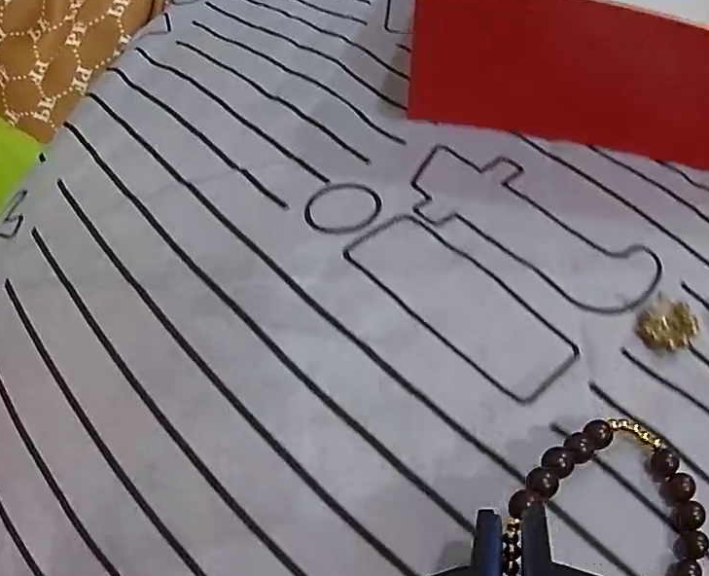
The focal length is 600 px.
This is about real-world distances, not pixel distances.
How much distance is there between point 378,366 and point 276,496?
4.6cm

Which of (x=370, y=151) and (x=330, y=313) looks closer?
(x=330, y=313)

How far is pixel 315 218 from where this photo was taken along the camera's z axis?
0.670 ft

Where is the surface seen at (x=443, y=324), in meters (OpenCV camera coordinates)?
(0.026, 0.011, 0.175)

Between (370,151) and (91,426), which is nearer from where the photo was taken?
(91,426)

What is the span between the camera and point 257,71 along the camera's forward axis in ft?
0.885

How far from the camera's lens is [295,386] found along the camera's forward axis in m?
0.164

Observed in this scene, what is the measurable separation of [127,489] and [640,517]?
0.449ft

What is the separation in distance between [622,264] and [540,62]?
3.23 inches

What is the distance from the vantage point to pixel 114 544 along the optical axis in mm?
138

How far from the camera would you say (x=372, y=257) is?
192mm

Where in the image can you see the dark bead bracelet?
(665,478)

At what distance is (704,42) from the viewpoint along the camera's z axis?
17.5cm

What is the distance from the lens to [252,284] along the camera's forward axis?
18.8 centimetres

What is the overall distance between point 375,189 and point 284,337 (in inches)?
2.67

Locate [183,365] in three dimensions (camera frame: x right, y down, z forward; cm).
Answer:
(-5.1, 2.1, 17.0)

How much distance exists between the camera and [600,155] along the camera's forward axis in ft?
0.732

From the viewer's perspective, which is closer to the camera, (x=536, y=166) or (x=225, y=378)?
(x=225, y=378)
